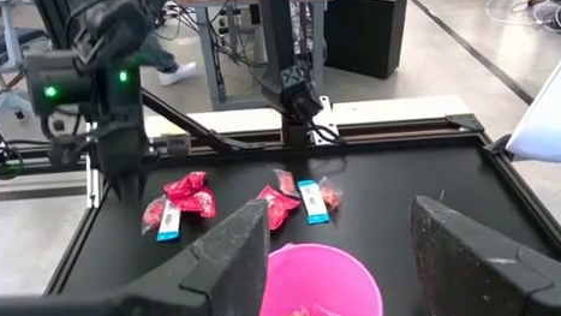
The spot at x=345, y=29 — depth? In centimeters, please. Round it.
271 centimeters
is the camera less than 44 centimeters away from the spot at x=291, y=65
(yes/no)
No
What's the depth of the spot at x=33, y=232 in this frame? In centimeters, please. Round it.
184 centimeters
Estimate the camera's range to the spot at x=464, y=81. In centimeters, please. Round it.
269 centimeters
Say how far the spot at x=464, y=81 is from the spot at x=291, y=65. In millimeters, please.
2421 millimeters
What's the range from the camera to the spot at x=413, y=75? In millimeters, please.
2813 millimeters
